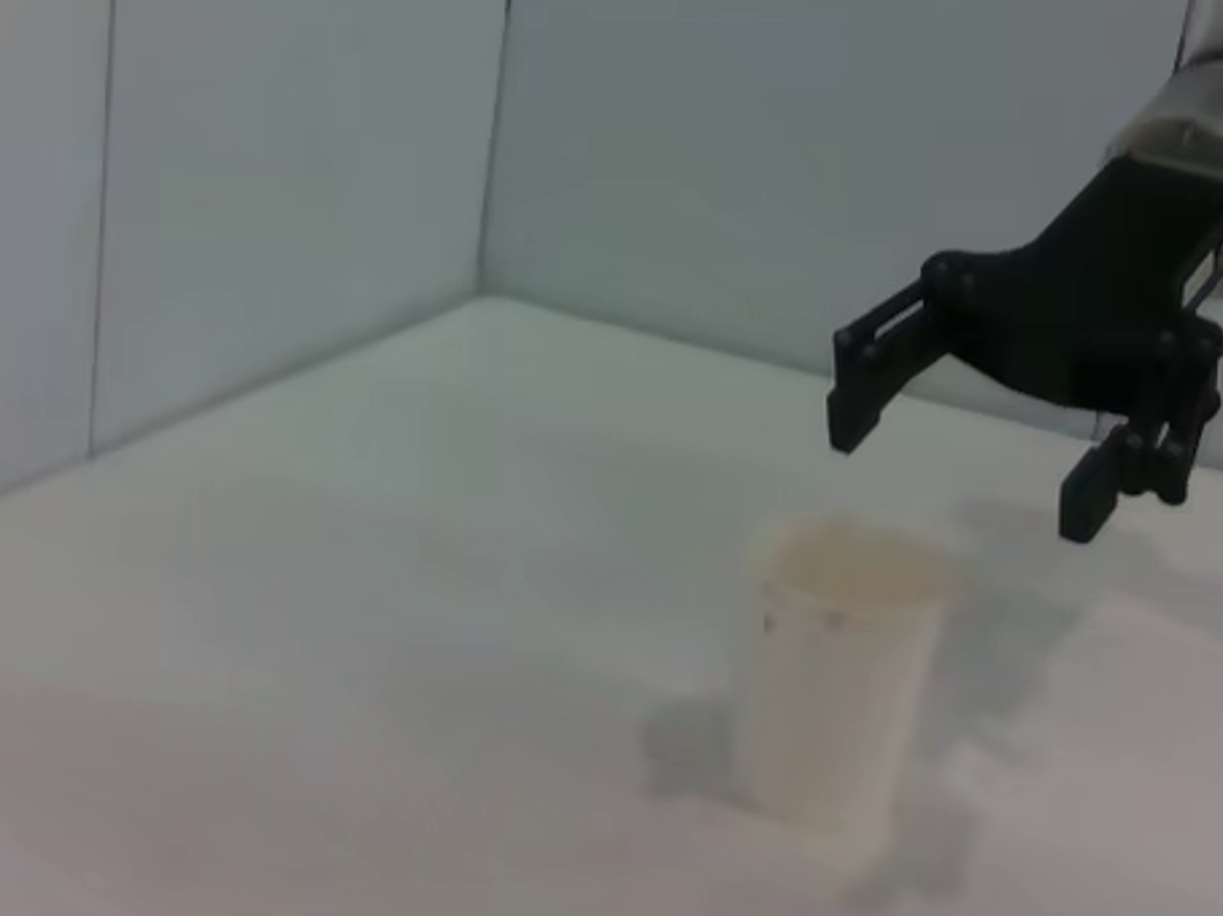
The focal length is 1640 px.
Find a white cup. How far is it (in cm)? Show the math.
Location: (849, 598)
Edge pixels: (785, 823), (866, 526)
Apparent size = sqrt((866 - 785)**2 + (823 - 526)**2) = 308 px
Real size ~ 10.0 cm
Depth = focal length * real size / apparent size = 1640 * 10.0 / 308 = 53.2 cm
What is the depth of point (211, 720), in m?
0.544
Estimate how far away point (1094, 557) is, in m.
0.762
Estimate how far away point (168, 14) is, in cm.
72.0
